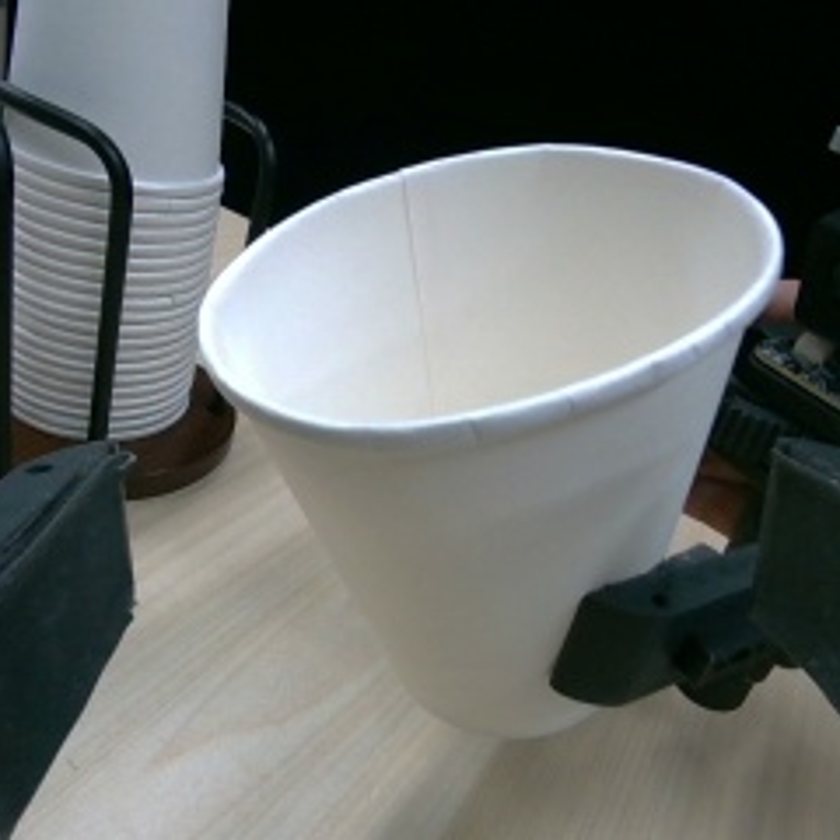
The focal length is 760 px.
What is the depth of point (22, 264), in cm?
25.0
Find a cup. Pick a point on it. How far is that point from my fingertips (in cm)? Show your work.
Where the fingertips would meet: at (449, 471), depth ≈ 11.4 cm
Cup: at (470, 330), depth ≈ 14.3 cm
Ahead = object depth - fingertip depth = 14.3 - 11.4 = 2.9 cm
Right of the fingertips ≈ 0.6 cm
Down from the fingertips ≈ -2.4 cm
Total distance = √(ahead² + right² + down²) = √(2.9² + 0.6² + (-2.4)²) = 3.8 cm
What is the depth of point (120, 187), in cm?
21.7
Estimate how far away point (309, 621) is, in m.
0.252
